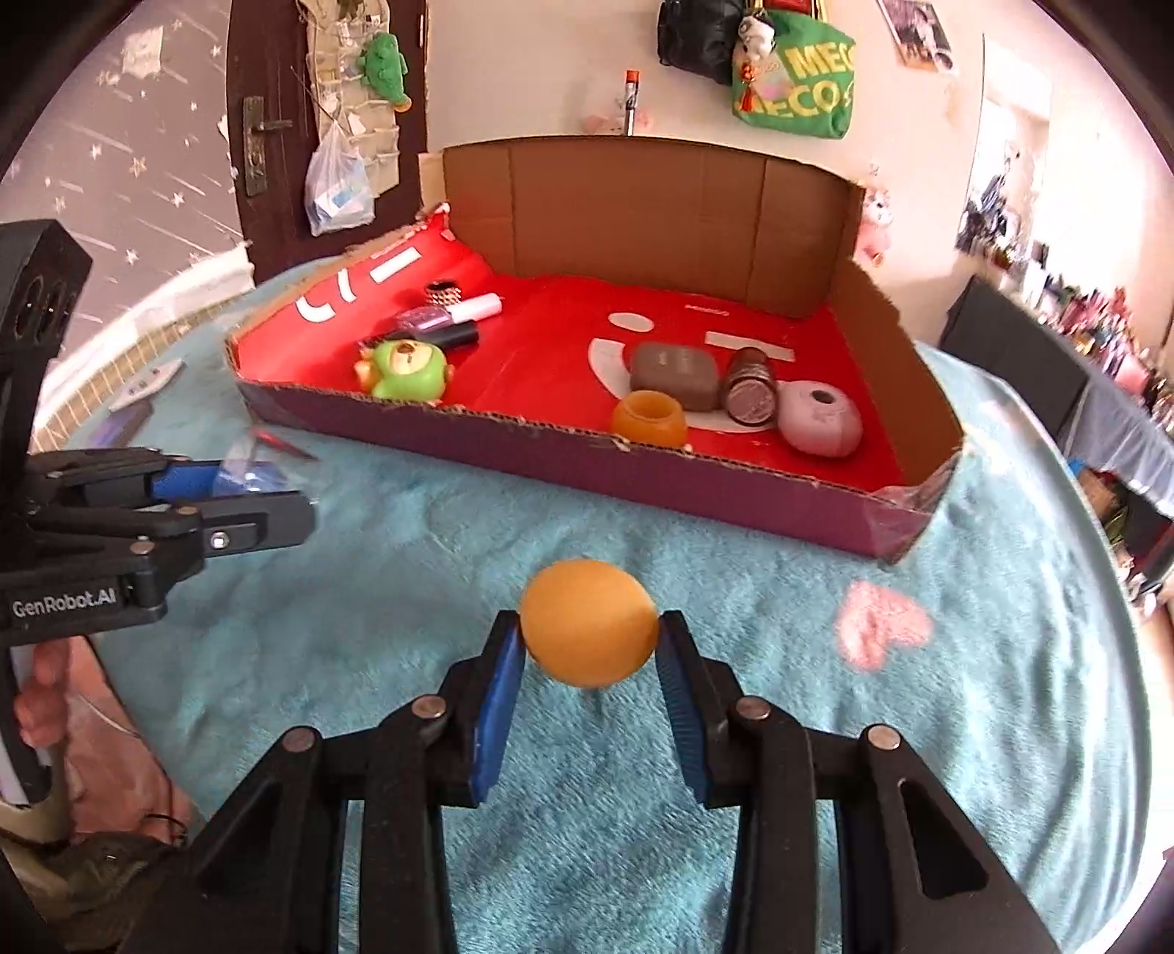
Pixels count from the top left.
Query: To reach where the orange egg-shaped ball sits, must the cardboard tray seen at <752, 230> move closer to the camera or farther from the camera?
Options: farther | closer
Result: closer
Query: Is a finger opening of 9 cm wide enough for the orange egg-shaped ball?
Options: No | Yes
Result: Yes
Query: To reach the orange egg-shaped ball in this image, which way should the cardboard tray seen at <752, 230> go vertically?
Options: up | down
Result: down
